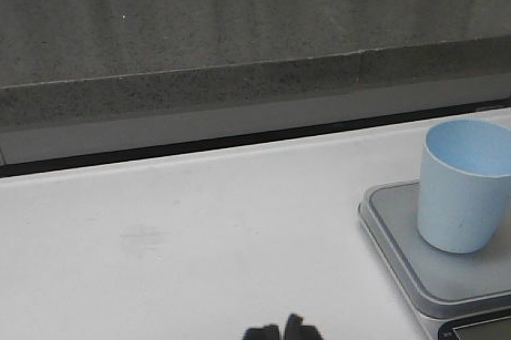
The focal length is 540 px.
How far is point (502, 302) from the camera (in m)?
0.41
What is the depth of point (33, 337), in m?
0.41
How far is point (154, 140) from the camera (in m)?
0.59
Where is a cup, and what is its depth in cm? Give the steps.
Pixel: (477, 161)
Edges: (461, 252), (483, 120)
Size in the image = √((483 − 461)² + (252 − 120)²) = 134 px
Physical size ≈ 10.2 cm
Depth = focal length × physical size / size in the image = 540 × 10.2 / 134 = 41.1 cm
